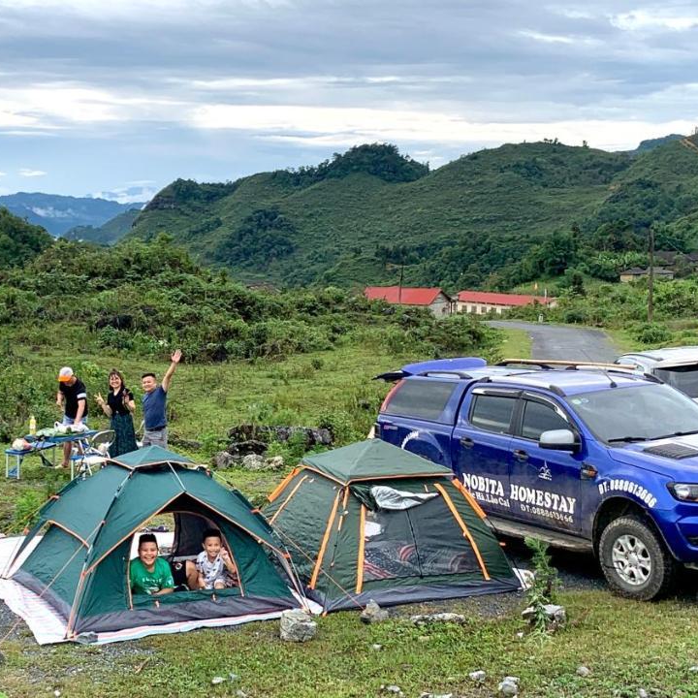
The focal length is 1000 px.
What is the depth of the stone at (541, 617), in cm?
816.4
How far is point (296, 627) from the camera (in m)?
8.273
